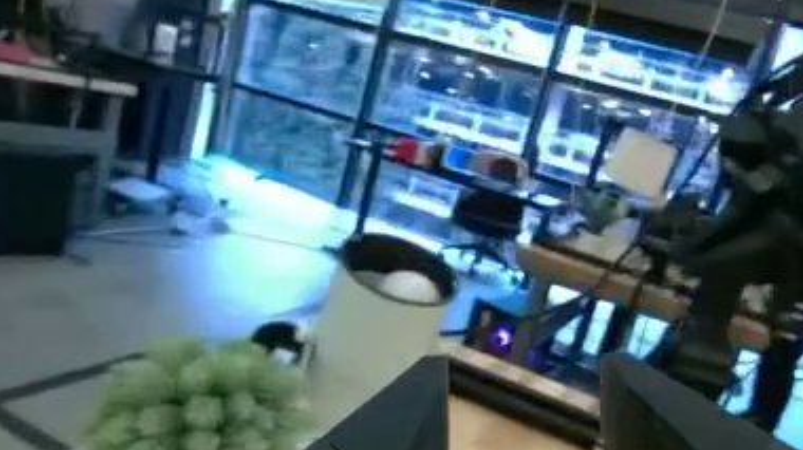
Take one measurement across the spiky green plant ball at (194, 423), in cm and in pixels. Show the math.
True size ≈ 12.7 cm
Opposite edges: (91, 423), (307, 423)
Size in pixels = 307 - 91 = 216 px
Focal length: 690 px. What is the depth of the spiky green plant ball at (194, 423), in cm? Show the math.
Depth = focal length × true size / size in pixels = 690 × 12.7 / 216 = 40.6 cm
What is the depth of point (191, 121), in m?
4.86
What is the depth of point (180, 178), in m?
5.18
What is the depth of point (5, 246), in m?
3.05
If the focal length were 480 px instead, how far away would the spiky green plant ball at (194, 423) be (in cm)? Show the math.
Depth = focal length × true size / size in pixels = 480 × 12.7 / 216 = 28.2 cm
